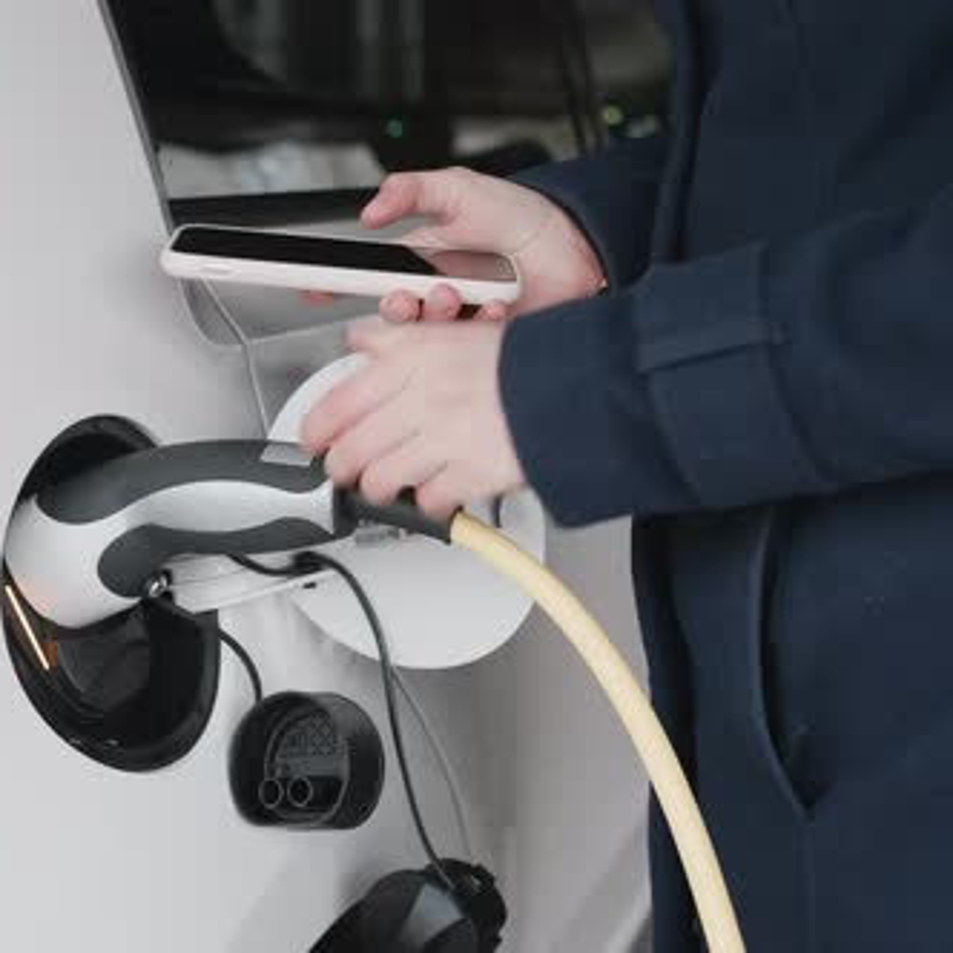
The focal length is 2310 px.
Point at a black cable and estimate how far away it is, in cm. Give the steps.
Location: (386, 684)
Edges: (308, 555), (457, 894)
Size in pixels = sqrt((457 - 308)**2 + (894 - 555)**2) = 370 px
Real size ~ 16.3 cm
Distance = focal length * real size / size in pixels = 2310 * 16.3 / 370 = 101.8 cm
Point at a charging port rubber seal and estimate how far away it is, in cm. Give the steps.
Location: (305, 764)
Edges: (231, 764), (383, 762)
Size in pixels = sqrt((383 - 231)**2 + (764 - 762)**2) = 152 px
Real size ~ 6.6 cm
Distance = focal length * real size / size in pixels = 2310 * 6.6 / 152 = 100.3 cm
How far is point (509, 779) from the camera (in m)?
1.193
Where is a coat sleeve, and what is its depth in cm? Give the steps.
Location: (609, 199)
Edges: (589, 156), (638, 277)
Size in pixels = sqrt((638 - 589)**2 + (277 - 156)**2) = 131 px
Real size ~ 5.8 cm
Distance = focal length * real size / size in pixels = 2310 * 5.8 / 131 = 102.3 cm
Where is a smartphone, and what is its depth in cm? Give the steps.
Location: (337, 265)
Edges: (165, 251), (520, 282)
Size in pixels = sqrt((520 - 165)**2 + (282 - 251)**2) = 356 px
Real size ~ 14.7 cm
Distance = focal length * real size / size in pixels = 2310 * 14.7 / 356 = 95.4 cm
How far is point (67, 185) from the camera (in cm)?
94.8
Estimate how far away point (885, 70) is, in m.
0.849
